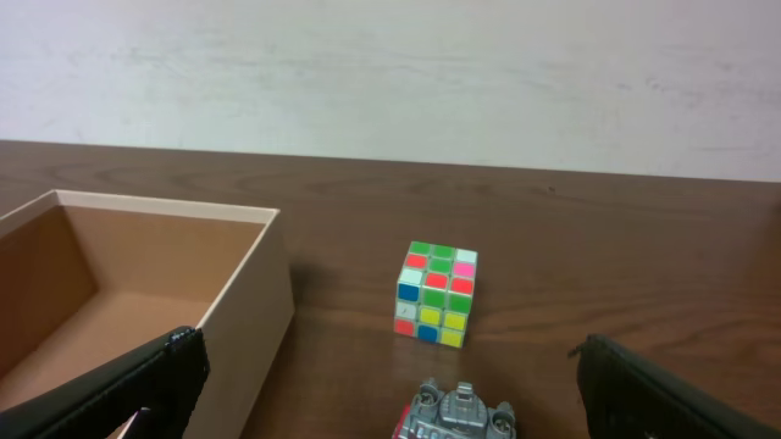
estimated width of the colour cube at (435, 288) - 54 millimetres
